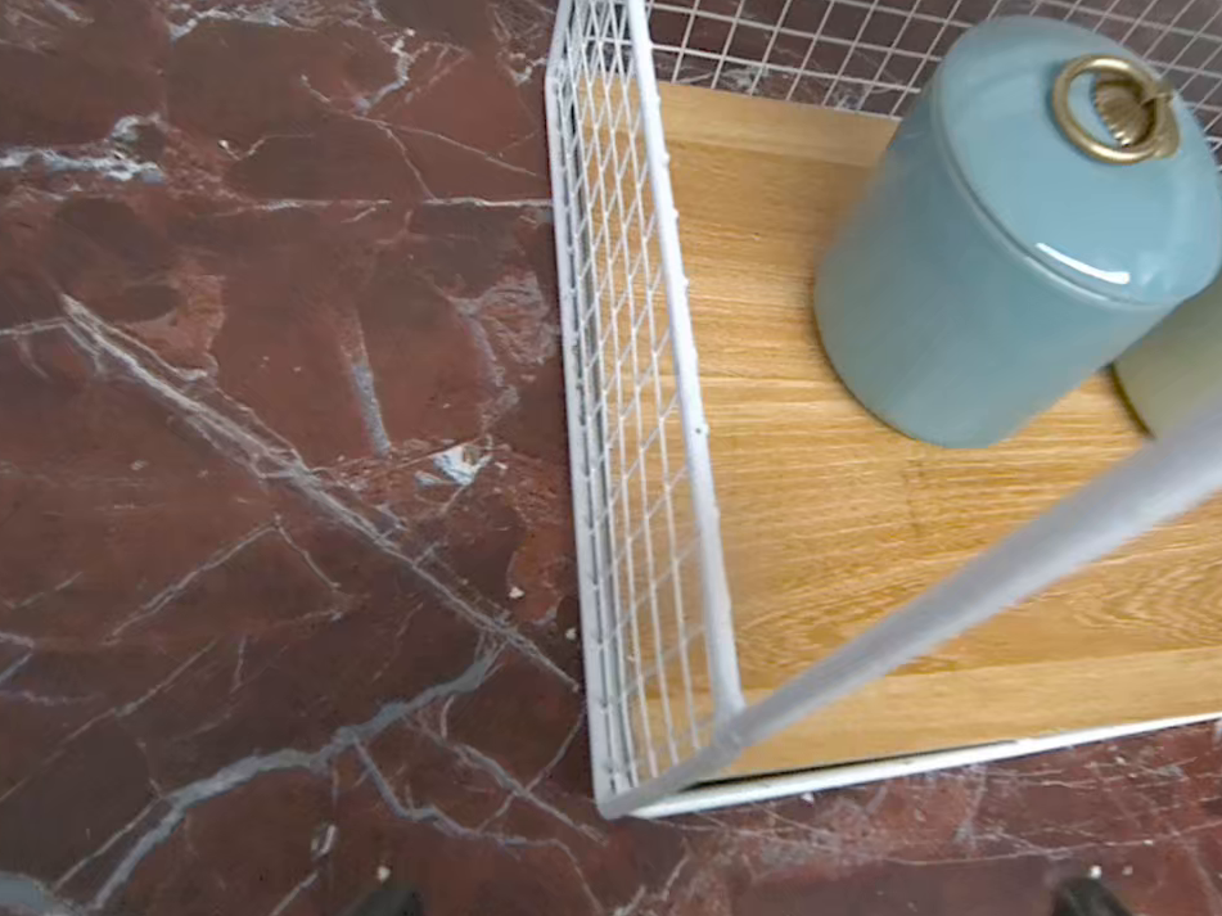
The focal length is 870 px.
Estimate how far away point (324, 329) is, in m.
0.21
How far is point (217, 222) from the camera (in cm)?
21.3
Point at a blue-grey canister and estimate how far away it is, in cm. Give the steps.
Location: (1037, 226)
Edges: (910, 111), (1108, 361)
Size in the image = sqrt((1108 - 910)**2 + (361 - 111)**2) = 319 px
Real size ~ 6.8 cm
Depth = focal length * real size / size in the image = 870 * 6.8 / 319 = 18.5 cm
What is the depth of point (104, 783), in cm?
16.1
